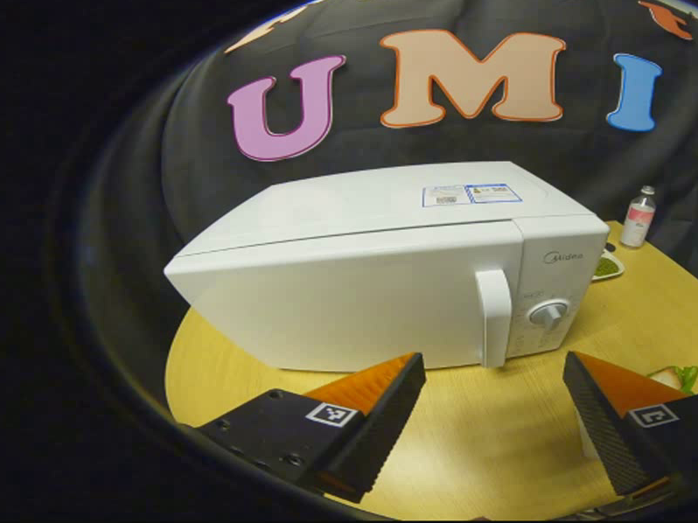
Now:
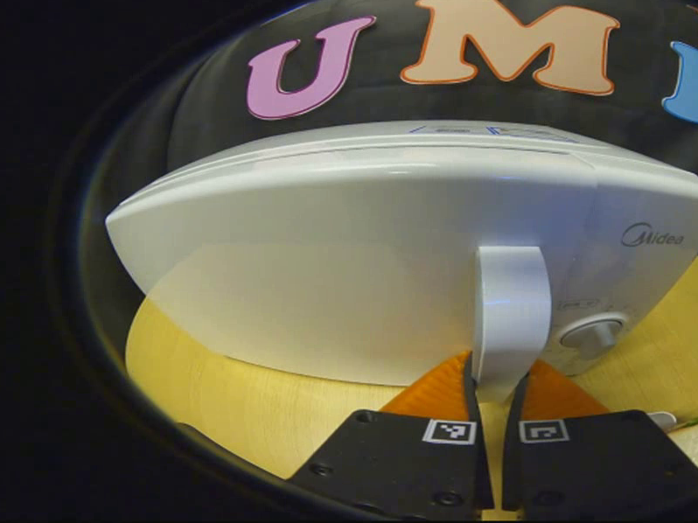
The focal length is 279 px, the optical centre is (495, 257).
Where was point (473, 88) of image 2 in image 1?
[444, 127]
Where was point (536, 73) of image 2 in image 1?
[495, 108]
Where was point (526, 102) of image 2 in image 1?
[489, 134]
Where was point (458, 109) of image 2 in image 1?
[434, 146]
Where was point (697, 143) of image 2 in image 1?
[646, 147]
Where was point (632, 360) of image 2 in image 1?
[598, 337]
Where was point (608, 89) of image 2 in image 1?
[557, 114]
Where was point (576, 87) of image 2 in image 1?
[530, 116]
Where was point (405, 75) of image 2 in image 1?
[384, 120]
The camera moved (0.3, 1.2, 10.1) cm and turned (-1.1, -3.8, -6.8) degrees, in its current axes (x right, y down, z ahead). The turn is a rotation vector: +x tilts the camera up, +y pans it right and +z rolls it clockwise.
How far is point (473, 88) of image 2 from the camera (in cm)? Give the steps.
In image 1: (444, 127)
Lens distortion: too large to triangulate
Depth by eye ≈ 39.1 cm
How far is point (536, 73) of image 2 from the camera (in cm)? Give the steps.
In image 1: (495, 108)
Lens distortion: too large to triangulate
Depth by eye ≈ 37.8 cm
